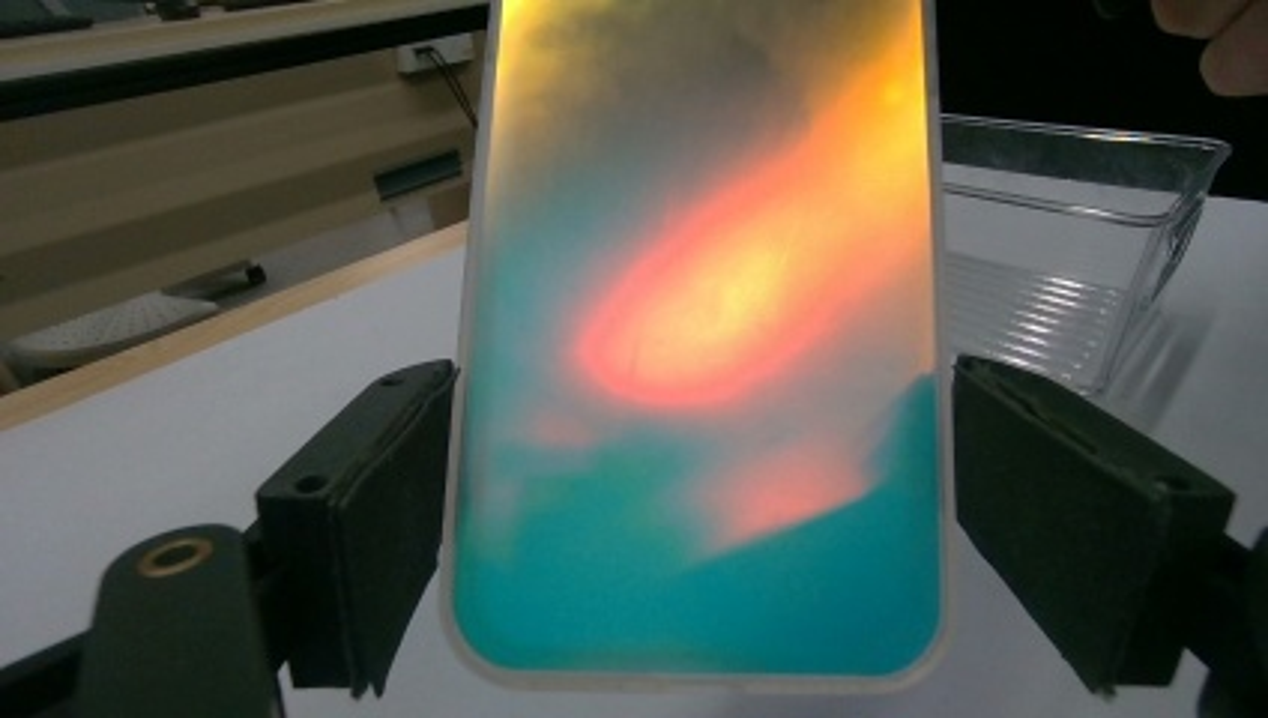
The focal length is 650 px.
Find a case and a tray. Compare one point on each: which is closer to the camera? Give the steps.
Case: pixel (695, 342), depth ≈ 9.1 cm
Tray: pixel (1066, 243), depth ≈ 24.7 cm
Depths: 9.1 < 24.7
Closer: case
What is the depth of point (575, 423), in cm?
8.9
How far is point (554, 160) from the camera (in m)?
0.10
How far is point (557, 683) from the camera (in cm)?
8.3
